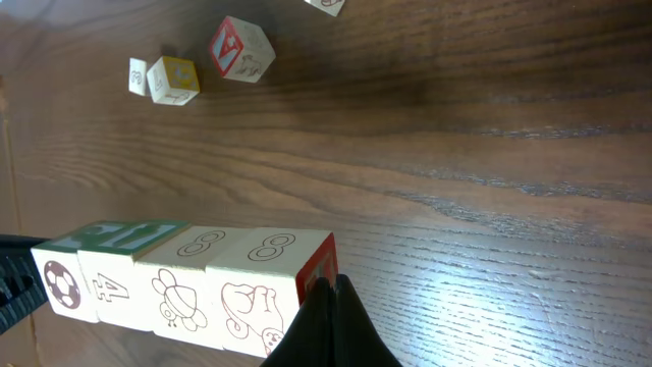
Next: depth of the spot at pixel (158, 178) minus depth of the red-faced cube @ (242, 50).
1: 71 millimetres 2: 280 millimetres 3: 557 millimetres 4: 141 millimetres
4
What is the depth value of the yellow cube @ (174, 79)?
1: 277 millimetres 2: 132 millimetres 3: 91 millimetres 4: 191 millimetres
1
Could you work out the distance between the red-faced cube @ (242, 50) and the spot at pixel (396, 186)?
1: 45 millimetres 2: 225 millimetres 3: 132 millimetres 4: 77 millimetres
3
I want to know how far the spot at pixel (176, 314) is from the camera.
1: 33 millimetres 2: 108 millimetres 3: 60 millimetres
2
